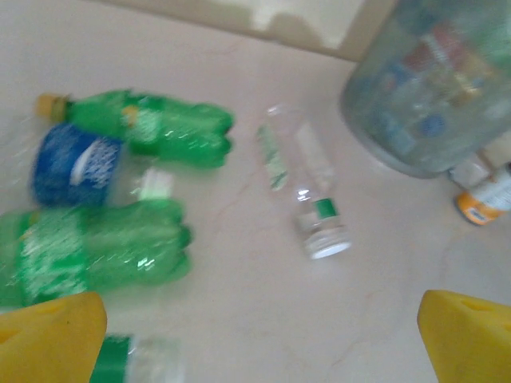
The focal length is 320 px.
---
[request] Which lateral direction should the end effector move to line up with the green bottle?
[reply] left
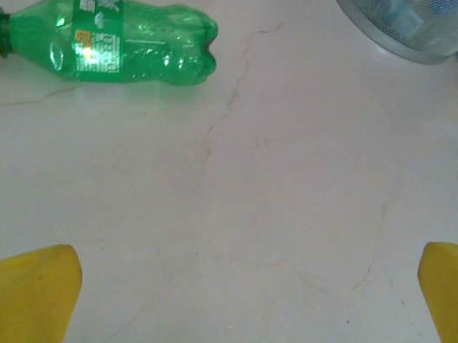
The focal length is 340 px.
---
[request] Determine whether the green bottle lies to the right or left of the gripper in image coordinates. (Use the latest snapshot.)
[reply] left
